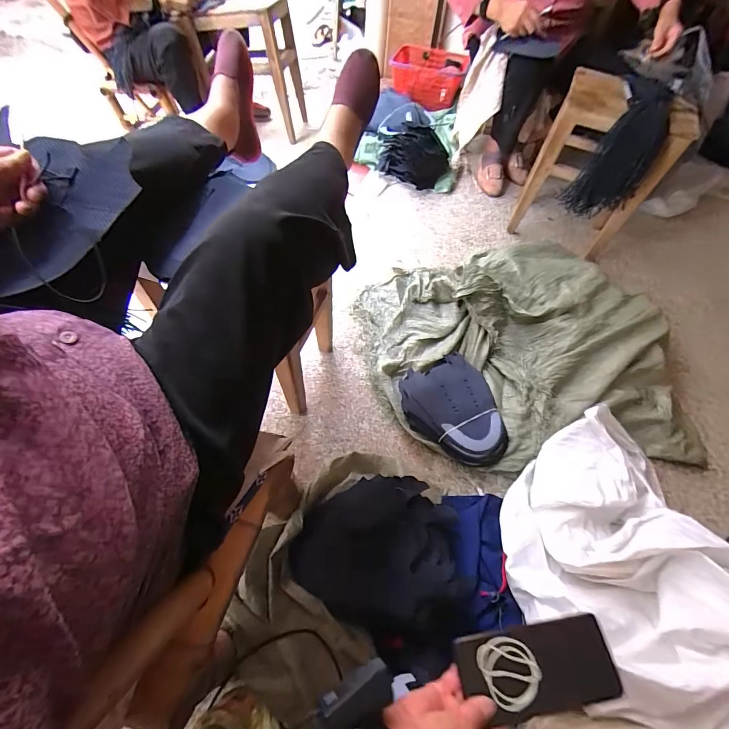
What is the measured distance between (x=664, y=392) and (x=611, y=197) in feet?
1.845

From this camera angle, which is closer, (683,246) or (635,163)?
(635,163)

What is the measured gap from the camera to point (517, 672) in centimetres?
38.8

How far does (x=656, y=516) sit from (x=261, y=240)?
0.843 m

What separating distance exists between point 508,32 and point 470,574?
1444 mm

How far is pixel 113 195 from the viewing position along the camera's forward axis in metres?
0.462

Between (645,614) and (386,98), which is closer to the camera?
(645,614)

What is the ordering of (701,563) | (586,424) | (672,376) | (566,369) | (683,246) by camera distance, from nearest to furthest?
(701,563) → (586,424) → (566,369) → (672,376) → (683,246)

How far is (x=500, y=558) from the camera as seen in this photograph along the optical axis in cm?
70.3

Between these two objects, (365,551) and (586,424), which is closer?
(365,551)

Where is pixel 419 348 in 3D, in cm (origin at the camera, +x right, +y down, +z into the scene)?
(15.3, -4.5, 99.2)

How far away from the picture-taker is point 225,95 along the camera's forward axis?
28.75 inches

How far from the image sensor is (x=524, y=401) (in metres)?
0.870

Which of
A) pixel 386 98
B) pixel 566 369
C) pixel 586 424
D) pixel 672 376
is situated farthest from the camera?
pixel 386 98

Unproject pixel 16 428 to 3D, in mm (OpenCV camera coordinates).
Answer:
(-187, 34, 193)

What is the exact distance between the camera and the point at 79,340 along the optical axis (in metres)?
0.327

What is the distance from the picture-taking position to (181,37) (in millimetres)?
1335

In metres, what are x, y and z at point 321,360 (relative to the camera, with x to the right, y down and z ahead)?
(-0.115, -0.012, 0.965)

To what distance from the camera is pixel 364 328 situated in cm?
101.8

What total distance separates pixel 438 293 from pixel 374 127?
898 mm

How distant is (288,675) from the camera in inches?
23.59

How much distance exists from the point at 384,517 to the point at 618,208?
108.3 cm

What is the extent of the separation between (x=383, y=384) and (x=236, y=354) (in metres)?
0.438
